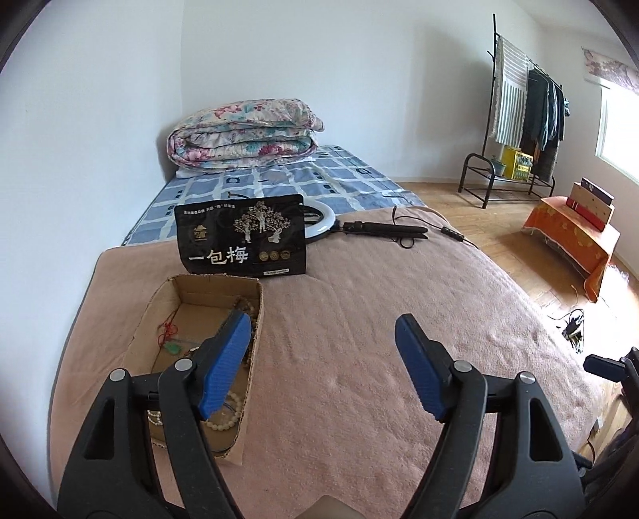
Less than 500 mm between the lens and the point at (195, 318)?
Yes.

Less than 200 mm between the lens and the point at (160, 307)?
No.

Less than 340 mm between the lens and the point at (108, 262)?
No.

